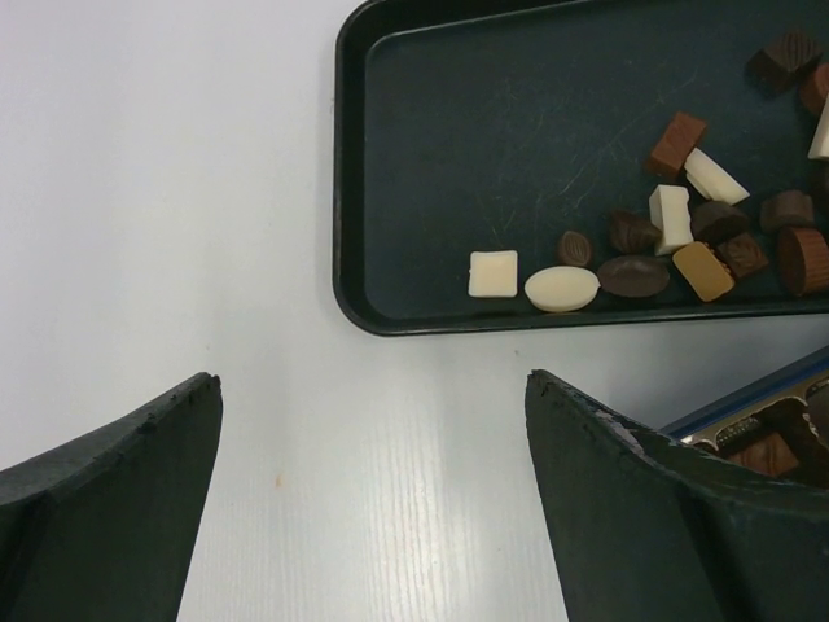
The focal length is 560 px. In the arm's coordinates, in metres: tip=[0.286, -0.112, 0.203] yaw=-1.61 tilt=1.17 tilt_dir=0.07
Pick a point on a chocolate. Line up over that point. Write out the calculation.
Chocolate: at (635, 277)
Where the gripper would land: (457, 429)
Gap right in the image ≈ 0.104 m
Gap up in the image ≈ 0.077 m
Image right, in the arm's axes = (cos(yaw), sin(yaw)) = (cos(-1.61), sin(-1.61)) = (-0.039, -0.999)
Image up, in the arm's axes = (-sin(yaw), cos(yaw)) = (0.999, -0.039)
Move = gap right · image right + gap up · image up = 0.104 · (-0.039, -0.999) + 0.077 · (0.999, -0.039) = (0.073, -0.107) m
New position = tip + move = (0.286, -0.112) + (0.073, -0.107) = (0.359, -0.219) m
Distance to move = √(0.073² + (-0.107)²) = 0.130 m
Lined up before the move (within 0.02 m)? 0.130 ≥ 0.02, so no
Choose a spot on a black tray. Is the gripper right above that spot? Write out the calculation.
Black tray: at (509, 100)
Where the gripper would land: (457, 429)
Gap right in the image ≈ 0.046 m
Gap up in the image ≈ 0.211 m
Image right, in the arm's axes = (cos(yaw), sin(yaw)) = (cos(-1.61), sin(-1.61)) = (-0.039, -0.999)
Image up, in the arm's axes = (-sin(yaw), cos(yaw)) = (0.999, -0.039)
Move = gap right · image right + gap up · image up = 0.046 · (-0.039, -0.999) + 0.211 · (0.999, -0.039) = (0.209, -0.054) m
New position = tip + move = (0.286, -0.112) + (0.209, -0.054) = (0.495, -0.166) m
Distance to move = √(0.209² + (-0.054)²) = 0.216 m
Lined up (within 0.02 m)? 0.216 ≥ 0.02, so no
